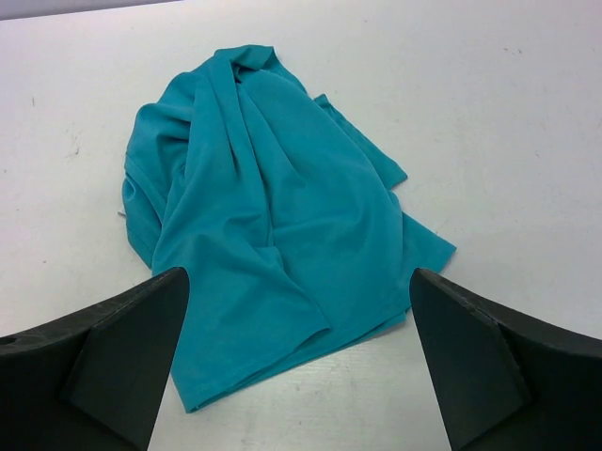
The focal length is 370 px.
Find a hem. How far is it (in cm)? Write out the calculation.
Location: (265, 361)
Endpoints: (184, 405), (330, 327)
Size in the image = √((330 - 184)² + (405 - 327)²) = 166 px
Real size ≈ 14.0 cm
Distance from the camera = focal length × real size / size in the image = 370 × 14.0 / 166 = 31.2 cm
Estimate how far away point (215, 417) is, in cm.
31.1
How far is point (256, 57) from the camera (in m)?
0.452
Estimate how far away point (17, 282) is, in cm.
39.5
